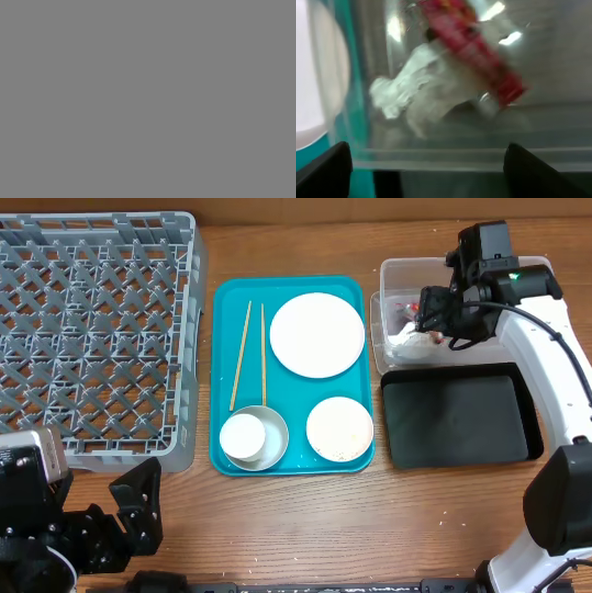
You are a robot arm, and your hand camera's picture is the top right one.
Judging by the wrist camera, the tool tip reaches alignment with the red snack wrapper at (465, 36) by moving up.
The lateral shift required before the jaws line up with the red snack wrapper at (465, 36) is 1 inch to the right.
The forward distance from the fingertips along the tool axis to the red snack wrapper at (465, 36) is 4 inches.
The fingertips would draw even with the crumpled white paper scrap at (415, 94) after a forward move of 4 inches.
